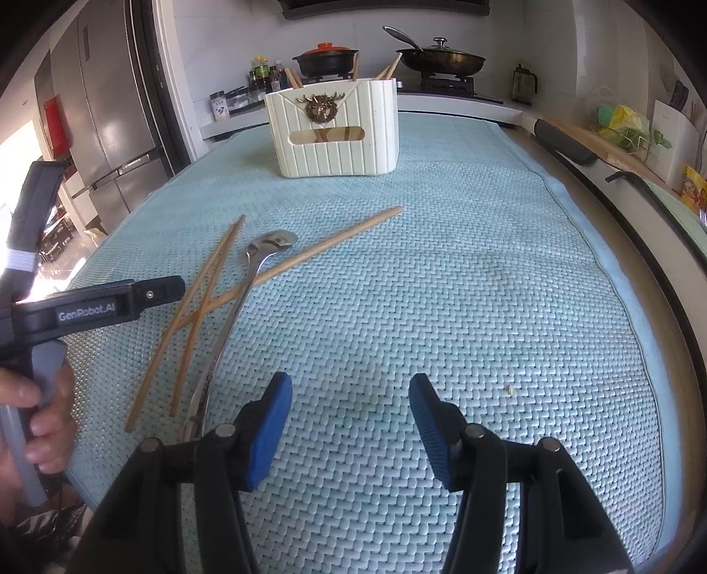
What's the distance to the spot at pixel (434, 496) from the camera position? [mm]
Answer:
About 100 mm.
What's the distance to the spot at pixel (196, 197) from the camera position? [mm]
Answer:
About 364 mm.
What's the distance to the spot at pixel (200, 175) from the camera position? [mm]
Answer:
About 448 mm.
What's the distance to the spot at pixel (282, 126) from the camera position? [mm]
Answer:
About 280 mm.
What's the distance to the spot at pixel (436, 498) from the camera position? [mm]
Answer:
About 99 mm.
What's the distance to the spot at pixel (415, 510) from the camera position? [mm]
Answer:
About 96 mm.
